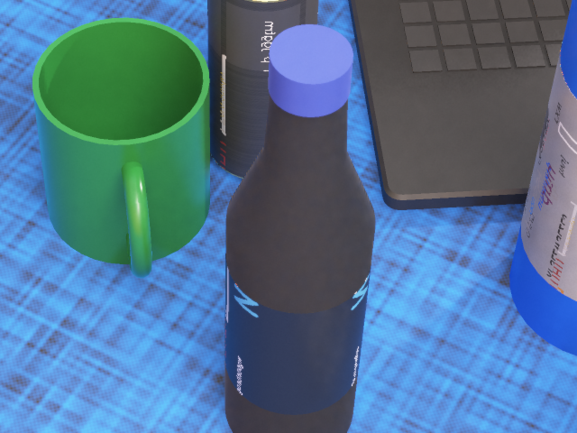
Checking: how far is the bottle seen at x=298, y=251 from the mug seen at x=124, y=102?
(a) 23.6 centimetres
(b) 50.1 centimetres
(a)
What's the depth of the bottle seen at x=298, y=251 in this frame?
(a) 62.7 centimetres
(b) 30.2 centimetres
(a)
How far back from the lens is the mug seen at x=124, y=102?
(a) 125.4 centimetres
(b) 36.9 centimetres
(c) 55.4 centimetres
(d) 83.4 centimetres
(d)
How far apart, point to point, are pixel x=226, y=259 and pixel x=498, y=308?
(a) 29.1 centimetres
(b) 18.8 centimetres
(b)
